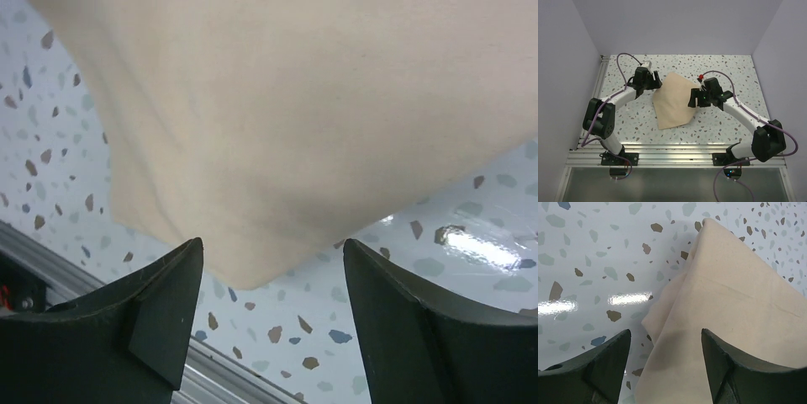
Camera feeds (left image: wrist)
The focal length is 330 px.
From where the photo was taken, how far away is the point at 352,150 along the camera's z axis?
0.185 metres

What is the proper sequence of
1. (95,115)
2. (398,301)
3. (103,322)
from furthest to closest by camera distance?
(95,115) → (398,301) → (103,322)

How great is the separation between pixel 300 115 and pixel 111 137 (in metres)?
0.214

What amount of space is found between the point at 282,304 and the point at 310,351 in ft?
0.163

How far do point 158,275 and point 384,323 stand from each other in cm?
6.8

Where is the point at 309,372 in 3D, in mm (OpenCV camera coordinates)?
(30, 149, 296)

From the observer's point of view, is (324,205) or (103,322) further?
(324,205)

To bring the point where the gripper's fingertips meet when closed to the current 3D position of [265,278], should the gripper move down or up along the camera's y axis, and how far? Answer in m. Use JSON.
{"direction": "down", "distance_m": 0.036}

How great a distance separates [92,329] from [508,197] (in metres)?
0.229

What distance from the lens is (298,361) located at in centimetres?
29.7

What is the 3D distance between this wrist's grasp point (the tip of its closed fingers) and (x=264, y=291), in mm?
153

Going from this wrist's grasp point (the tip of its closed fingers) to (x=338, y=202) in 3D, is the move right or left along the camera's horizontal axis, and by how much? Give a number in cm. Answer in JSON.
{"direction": "right", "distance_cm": 4.0}

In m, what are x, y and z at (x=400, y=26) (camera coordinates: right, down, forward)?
(0.060, -0.086, 0.157)

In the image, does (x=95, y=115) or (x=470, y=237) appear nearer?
(x=470, y=237)

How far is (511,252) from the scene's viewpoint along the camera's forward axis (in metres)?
0.209

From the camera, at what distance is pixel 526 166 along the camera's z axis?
19.4cm

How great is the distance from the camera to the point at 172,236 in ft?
0.986

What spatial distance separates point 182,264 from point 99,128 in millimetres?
266

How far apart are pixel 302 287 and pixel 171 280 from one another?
0.612 feet

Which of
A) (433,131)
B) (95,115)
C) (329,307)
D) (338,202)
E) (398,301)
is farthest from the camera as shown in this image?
(95,115)

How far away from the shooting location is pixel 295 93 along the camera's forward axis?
0.603 ft

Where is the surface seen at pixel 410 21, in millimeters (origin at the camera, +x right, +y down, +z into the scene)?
(64, -88, 155)

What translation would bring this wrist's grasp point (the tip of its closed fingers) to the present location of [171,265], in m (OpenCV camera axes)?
(-0.032, 0.001, -0.043)

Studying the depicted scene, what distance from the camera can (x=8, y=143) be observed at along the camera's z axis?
38.3cm

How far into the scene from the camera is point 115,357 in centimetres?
6.9

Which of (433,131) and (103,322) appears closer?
(103,322)

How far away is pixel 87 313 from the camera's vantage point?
67 mm
